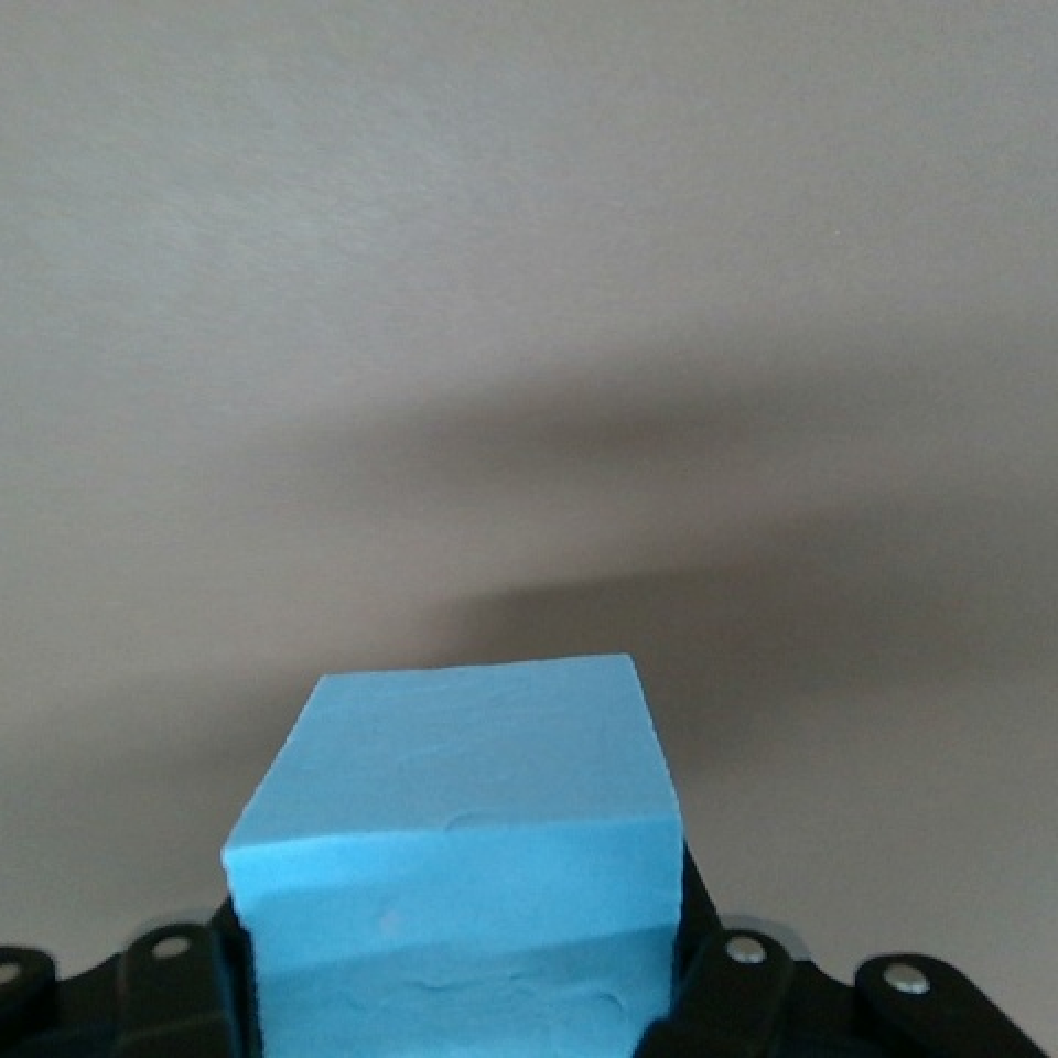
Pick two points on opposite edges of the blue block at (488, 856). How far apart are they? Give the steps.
Real size ≈ 6.1 cm
Opposite edges: (223, 856), (682, 856)
Size in the image = 682 - 223 = 459 px
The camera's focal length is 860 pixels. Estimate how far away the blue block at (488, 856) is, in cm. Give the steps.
Distance from the camera = focal length · real size / size in the image = 860 · 6.1 / 459 = 11.4 cm
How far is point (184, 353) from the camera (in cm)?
23.5
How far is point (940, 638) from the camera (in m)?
0.28
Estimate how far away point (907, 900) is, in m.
0.31
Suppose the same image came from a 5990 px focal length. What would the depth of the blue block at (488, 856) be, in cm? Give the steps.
Distance from the camera = focal length · real size / size in the image = 5990 · 6.1 / 459 = 79.6 cm
